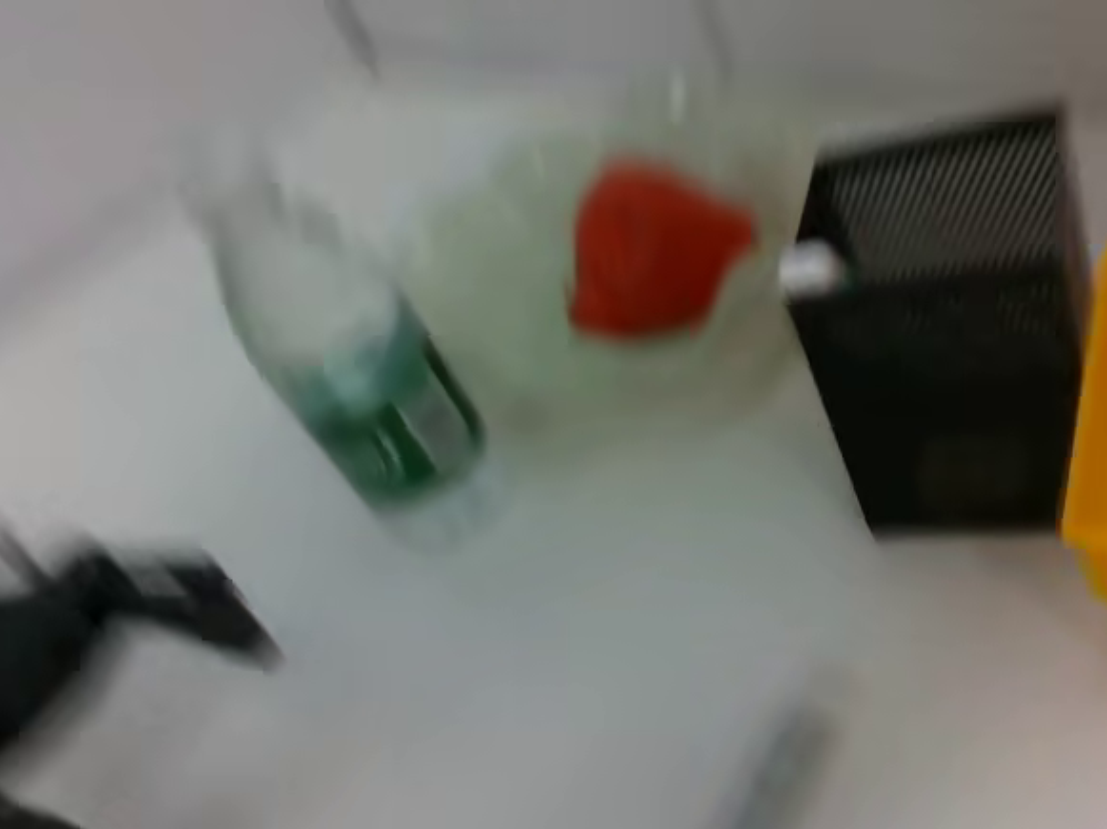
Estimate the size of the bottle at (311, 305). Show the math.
True size ~ 15.5 cm
Edges: (220, 177), (469, 526)
Size in the image = sqrt((469 - 220)**2 + (526 - 177)**2) = 429 px
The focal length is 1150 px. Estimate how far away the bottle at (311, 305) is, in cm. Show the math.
Depth = focal length * true size / size in the image = 1150 * 15.5 / 429 = 41.6 cm
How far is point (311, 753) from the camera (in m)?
0.38
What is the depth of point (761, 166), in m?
0.50
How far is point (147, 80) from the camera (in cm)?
82.6
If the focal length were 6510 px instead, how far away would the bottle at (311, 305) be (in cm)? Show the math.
Depth = focal length * true size / size in the image = 6510 * 15.5 / 429 = 235.2 cm
